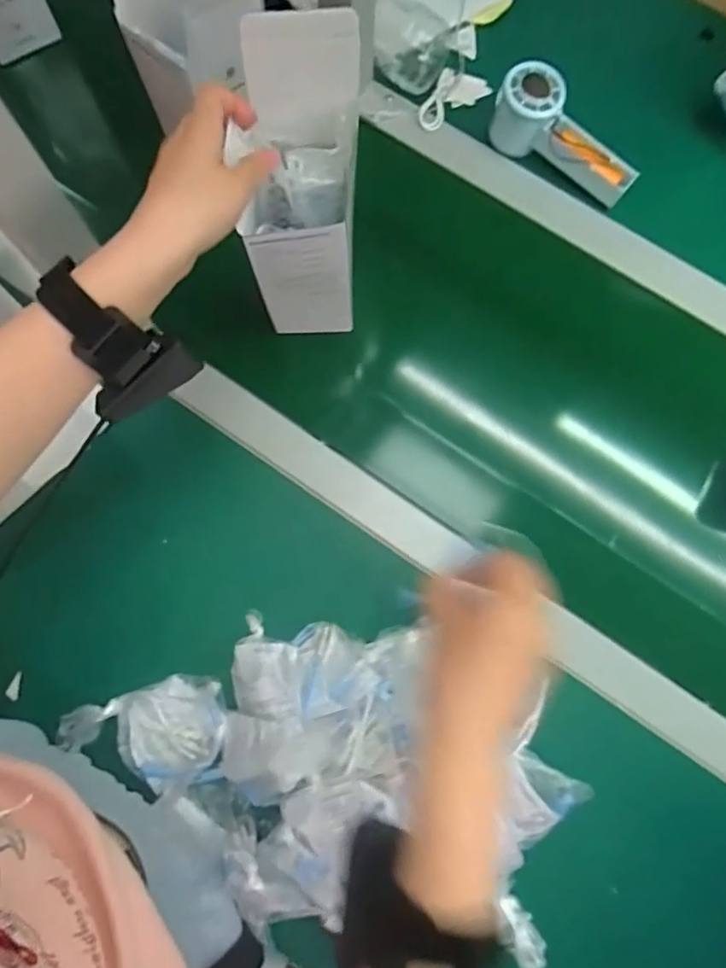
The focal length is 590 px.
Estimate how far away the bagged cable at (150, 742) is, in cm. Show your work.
Opposite edges: (57, 743), (223, 693)
Real size: about 13.6 cm
Apparent size = sqrt((223 - 57)^2 + (743 - 693)^2) = 173 px
Distance from the camera = focal length * real size / apparent size = 590 * 13.6 / 173 = 46.4 cm
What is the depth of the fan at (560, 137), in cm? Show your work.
Opposite edges: (495, 99), (638, 172)
Real size: about 15.6 cm
Apparent size = sqrt((638 - 495)^2 + (172 - 99)^2) = 161 px
Distance from the camera = focal length * real size / apparent size = 590 * 15.6 / 161 = 57.2 cm
